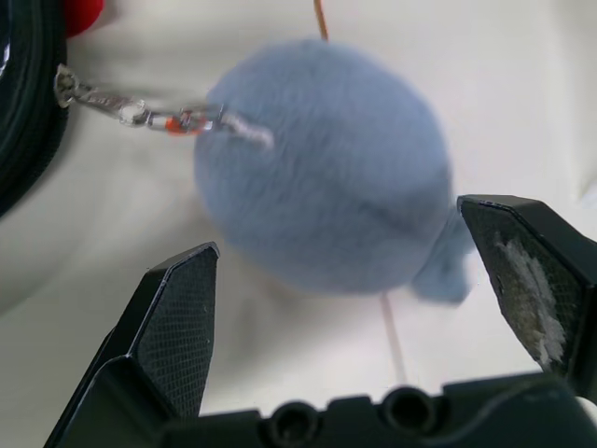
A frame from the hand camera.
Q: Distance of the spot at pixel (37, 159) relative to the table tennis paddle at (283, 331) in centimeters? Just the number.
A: not in view
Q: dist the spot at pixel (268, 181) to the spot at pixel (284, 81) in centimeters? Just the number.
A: 3.2
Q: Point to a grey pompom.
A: (326, 163)
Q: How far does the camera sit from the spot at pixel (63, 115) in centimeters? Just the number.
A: 11.1
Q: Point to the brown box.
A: not in the image
